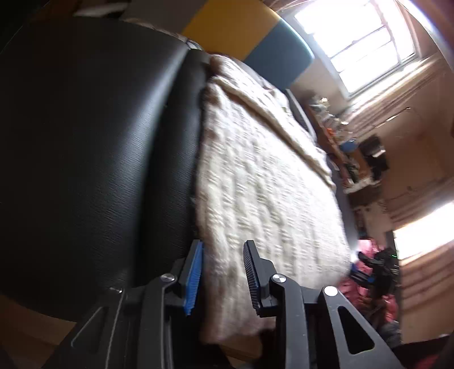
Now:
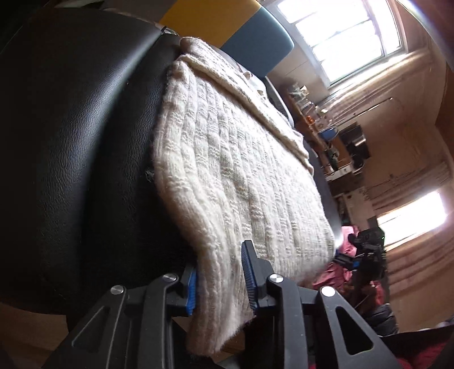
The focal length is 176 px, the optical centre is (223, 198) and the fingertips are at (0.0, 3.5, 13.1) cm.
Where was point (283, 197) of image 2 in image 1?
[307, 218]
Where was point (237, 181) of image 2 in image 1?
[270, 207]
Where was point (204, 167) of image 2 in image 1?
[242, 196]
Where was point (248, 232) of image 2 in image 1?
[278, 253]
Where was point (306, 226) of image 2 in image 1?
[327, 243]
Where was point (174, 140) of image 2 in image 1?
[216, 172]
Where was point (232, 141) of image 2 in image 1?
[265, 167]
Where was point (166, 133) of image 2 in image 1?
[209, 164]
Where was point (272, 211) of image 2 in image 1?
[298, 232]
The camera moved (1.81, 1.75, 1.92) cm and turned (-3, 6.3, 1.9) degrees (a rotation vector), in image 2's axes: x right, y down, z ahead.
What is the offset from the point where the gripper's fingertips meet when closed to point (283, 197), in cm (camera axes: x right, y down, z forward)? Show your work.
Match in image 1: (307, 218)
Lens distortion: too large to triangulate
Estimated depth ≈ 24.2 cm
Right of the camera ≈ 8.6 cm
Down from the camera ≈ -0.1 cm
Offset = (right, down, depth) - fingertips = (8.6, -0.1, 24.2) - (0.0, 3.5, 13.1) = (8.6, -3.6, 11.1) cm
Between the fingers? no
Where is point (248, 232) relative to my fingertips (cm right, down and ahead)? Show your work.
Match in image 1: (278, 253)
Lens distortion: too large to triangulate
Estimated depth ≈ 15.9 cm
Right of the camera = (x - centre x) × depth / focal length = (248 - 223) × 15.9 / 176 = 2.3 cm
Down from the camera = (y - centre y) × depth / focal length = (232 - 198) × 15.9 / 176 = 3.1 cm
Offset = (right, down, depth) - fingertips = (2.3, 3.1, 15.9) - (0.0, 3.5, 13.1) = (2.3, -0.4, 2.8) cm
Between the fingers? no
